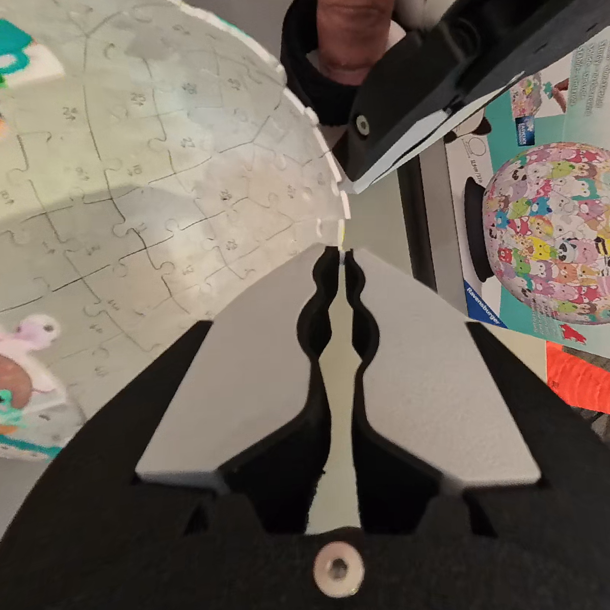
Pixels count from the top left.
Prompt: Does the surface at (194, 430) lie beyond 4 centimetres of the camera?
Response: Yes.

